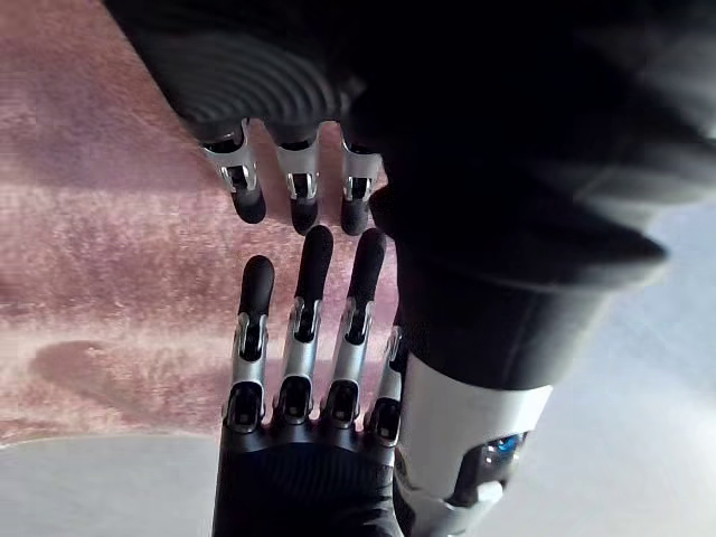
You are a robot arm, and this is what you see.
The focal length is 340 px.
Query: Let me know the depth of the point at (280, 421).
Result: 12.3 cm
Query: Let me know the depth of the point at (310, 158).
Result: 12.9 cm
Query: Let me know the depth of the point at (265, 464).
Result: 10.9 cm
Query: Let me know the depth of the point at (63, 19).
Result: 12.1 cm
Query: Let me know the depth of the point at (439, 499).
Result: 7.9 cm
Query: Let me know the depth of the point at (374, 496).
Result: 10.8 cm
